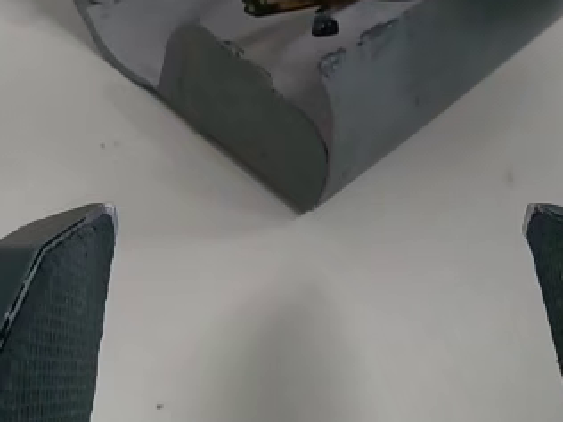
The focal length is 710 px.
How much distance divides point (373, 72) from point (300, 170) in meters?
0.03

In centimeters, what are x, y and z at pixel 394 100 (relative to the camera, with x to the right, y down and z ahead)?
(2.7, -2.7, 16.9)

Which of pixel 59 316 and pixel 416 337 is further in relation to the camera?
pixel 416 337

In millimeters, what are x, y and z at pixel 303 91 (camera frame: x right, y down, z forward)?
(5, -26, 149)

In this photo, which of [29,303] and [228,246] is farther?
[228,246]

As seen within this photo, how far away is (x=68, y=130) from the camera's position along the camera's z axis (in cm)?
17.0

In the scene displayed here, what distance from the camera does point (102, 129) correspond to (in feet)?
0.56

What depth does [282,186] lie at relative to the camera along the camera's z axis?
0.542 feet

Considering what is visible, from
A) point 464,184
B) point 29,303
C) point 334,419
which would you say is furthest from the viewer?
point 464,184

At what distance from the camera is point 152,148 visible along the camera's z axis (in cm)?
17.0

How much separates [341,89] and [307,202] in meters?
0.03

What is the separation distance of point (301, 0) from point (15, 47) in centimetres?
7.8

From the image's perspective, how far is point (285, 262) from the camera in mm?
154

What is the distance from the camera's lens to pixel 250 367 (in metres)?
0.14

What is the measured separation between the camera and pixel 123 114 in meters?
0.18

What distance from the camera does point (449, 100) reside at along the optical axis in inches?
7.61

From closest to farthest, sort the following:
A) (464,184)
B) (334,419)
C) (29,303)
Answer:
(29,303)
(334,419)
(464,184)

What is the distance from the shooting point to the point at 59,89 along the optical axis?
0.18m

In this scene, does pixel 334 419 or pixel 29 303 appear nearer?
pixel 29 303

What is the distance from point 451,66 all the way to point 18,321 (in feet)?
0.47

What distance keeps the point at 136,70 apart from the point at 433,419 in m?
0.11

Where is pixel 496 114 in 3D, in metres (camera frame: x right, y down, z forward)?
(0.060, -0.027, 0.196)

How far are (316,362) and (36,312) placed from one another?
0.08 metres
